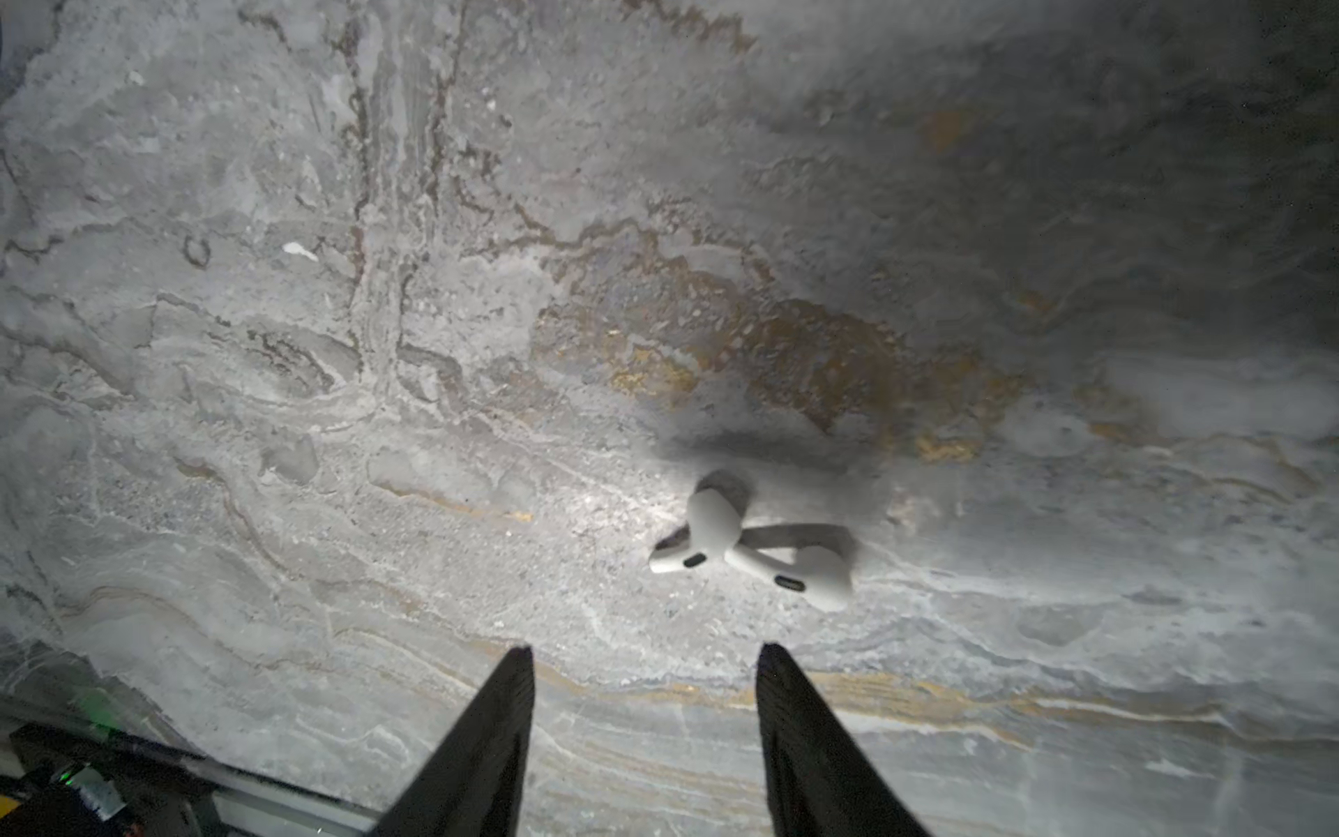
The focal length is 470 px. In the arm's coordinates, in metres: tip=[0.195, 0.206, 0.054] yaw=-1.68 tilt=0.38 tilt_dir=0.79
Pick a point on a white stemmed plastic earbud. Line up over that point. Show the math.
White stemmed plastic earbud: at (713, 518)
Where the gripper would land: (695, 563)
Error right in the picture ≈ 0.005 m
Error up in the picture ≈ 0.014 m
Picture right, in the arm's axes = (cos(yaw), sin(yaw)) = (cos(-1.68), sin(-1.68)) = (-0.109, -0.994)
Picture up, in the arm's axes = (-sin(yaw), cos(yaw)) = (0.994, -0.109)
Move = error right × picture right + error up × picture up = 0.005 × (-0.109, -0.994) + 0.014 × (0.994, -0.109) = (0.013, -0.006) m
Goal = tip + move = (0.195, 0.206) + (0.013, -0.006) = (0.208, 0.200) m
Distance to move = √(0.013² + (-0.006)²) = 0.014 m
Lined up before the move (within 0.02 m)? 0.014 < 0.02, so yes
